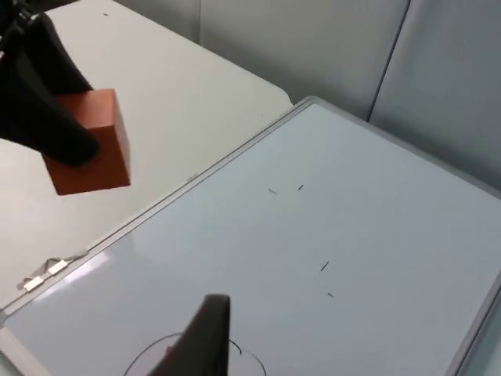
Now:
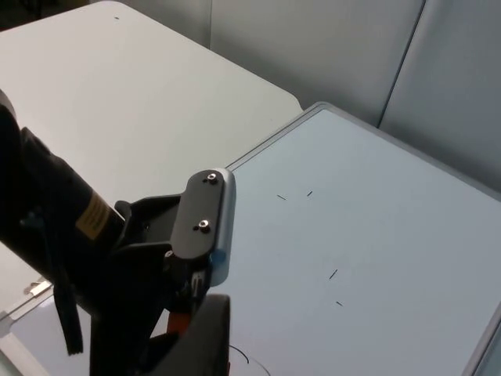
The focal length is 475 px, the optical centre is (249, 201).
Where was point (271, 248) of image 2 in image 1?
[263, 242]
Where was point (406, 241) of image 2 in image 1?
[396, 233]
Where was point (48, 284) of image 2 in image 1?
[42, 280]
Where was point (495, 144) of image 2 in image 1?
[482, 137]
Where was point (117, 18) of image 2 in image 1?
[106, 14]
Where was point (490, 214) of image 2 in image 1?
[477, 205]
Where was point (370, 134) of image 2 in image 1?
[360, 128]
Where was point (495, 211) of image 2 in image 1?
[483, 202]
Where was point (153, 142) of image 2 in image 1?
[144, 138]
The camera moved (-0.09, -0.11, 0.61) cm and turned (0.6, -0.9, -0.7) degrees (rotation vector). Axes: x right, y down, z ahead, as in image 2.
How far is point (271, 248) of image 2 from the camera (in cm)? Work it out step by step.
Same point in image 1: (263, 242)
Lens distortion: small
Corrected for the turn = (263, 242) rotated by (-0.6, 0.9, 0.7) degrees = (270, 247)
Disparity in x = 270 - 271 = -1 px, too small to triangulate
Depth ≈ 57.6 cm
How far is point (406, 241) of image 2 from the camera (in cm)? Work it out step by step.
Same point in image 1: (396, 233)
Lens distortion: small
Corrected for the turn = (396, 233) rotated by (-0.6, 0.9, 0.7) degrees = (404, 240)
Disparity in x = 404 - 406 = -2 px, too small to triangulate
Depth ≈ 61.2 cm
